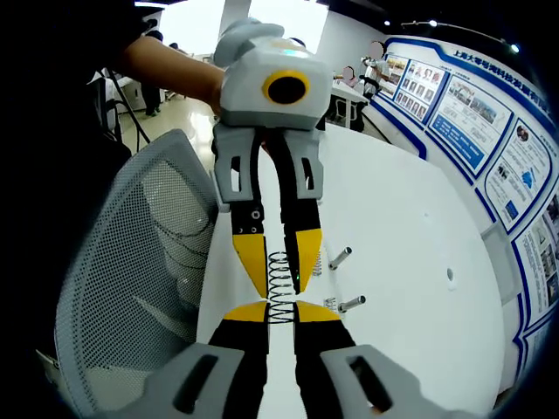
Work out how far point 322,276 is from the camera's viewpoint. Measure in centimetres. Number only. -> 28.8
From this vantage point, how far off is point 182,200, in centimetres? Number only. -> 27.1
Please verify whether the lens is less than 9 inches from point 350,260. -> nope
